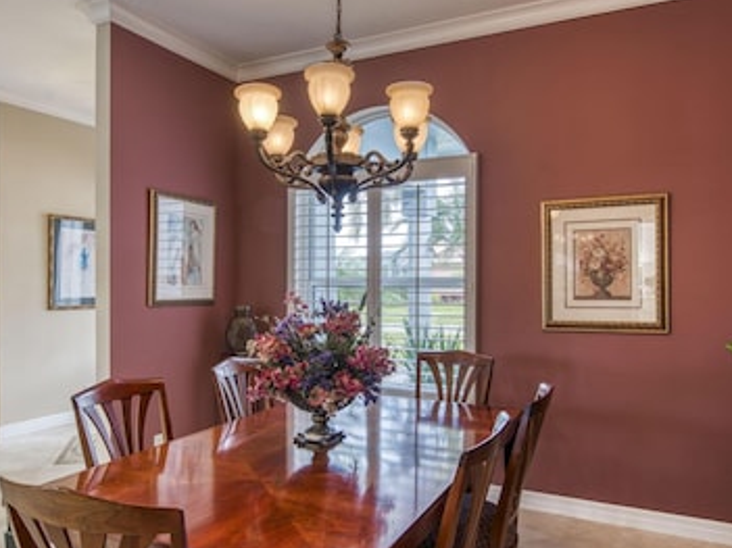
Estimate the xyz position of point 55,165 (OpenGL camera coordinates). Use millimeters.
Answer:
(-2937, 1020, -5363)

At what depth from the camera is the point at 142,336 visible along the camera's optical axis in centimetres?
357

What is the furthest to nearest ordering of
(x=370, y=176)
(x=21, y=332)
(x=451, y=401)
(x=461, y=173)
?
(x=21, y=332) → (x=461, y=173) → (x=451, y=401) → (x=370, y=176)

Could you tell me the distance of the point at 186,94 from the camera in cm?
394

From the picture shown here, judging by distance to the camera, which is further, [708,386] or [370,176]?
[708,386]

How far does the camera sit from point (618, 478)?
3352 mm

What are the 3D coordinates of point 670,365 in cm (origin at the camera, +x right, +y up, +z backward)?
(165, -50, -323)

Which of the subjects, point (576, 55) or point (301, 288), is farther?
point (301, 288)

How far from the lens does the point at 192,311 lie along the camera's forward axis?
13.1 feet

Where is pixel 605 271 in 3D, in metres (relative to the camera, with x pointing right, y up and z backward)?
(1.36, 0.01, -3.37)

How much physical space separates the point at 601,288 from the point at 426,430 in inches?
61.1

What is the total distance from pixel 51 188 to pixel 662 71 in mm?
5007

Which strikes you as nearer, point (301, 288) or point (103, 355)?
point (103, 355)

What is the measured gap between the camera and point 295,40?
12.9 feet

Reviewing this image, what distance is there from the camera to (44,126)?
17.3 feet

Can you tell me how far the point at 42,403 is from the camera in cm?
518

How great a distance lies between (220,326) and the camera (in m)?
4.25

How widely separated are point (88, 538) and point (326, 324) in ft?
3.61

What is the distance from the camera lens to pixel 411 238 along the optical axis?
3.88 m

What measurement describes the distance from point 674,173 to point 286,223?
2.48 metres

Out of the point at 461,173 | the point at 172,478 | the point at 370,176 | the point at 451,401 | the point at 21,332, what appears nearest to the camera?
the point at 172,478

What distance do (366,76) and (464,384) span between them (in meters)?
2.20

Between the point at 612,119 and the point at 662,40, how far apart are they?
0.48 m
